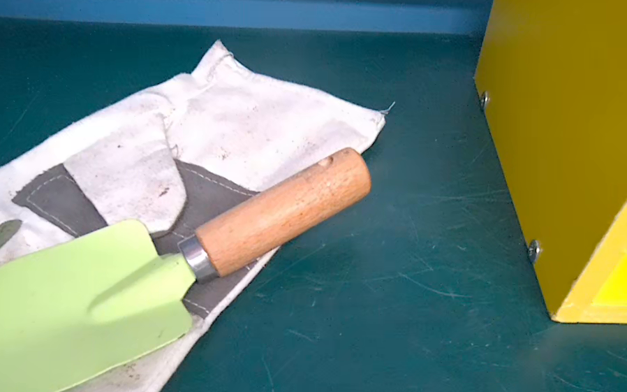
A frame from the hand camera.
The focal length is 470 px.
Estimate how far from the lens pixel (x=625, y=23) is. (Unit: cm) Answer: 16.9 cm
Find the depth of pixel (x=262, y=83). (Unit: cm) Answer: 31.9 cm
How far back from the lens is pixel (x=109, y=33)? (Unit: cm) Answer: 38.9 cm
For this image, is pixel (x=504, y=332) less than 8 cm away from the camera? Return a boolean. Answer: false
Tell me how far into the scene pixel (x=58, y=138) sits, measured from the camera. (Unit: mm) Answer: 262 mm
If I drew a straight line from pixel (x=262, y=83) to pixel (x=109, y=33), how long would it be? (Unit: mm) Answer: 142 mm
